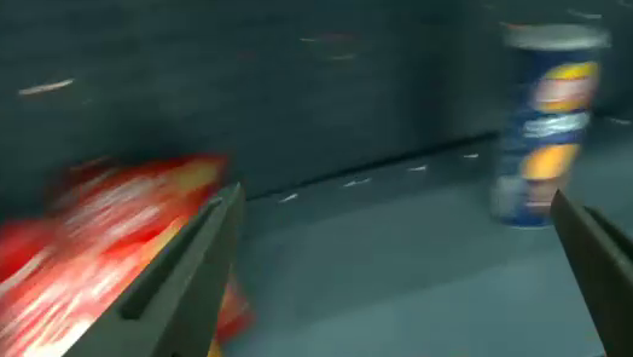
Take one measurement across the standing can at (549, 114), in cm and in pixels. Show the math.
Physical size ≈ 20.4 cm
Opposite edges: (539, 226), (558, 25)
Apparent size = sqrt((558 - 539)^2 + (226 - 25)^2) = 202 px
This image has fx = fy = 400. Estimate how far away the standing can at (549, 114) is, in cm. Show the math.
Distance = focal length * physical size / apparent size = 400 * 20.4 / 202 = 40.4 cm
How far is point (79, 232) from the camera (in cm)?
34.1
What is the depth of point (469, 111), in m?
0.511
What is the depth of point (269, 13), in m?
0.376
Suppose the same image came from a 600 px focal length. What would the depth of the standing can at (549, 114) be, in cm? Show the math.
Distance = focal length * physical size / apparent size = 600 * 20.4 / 202 = 60.6 cm
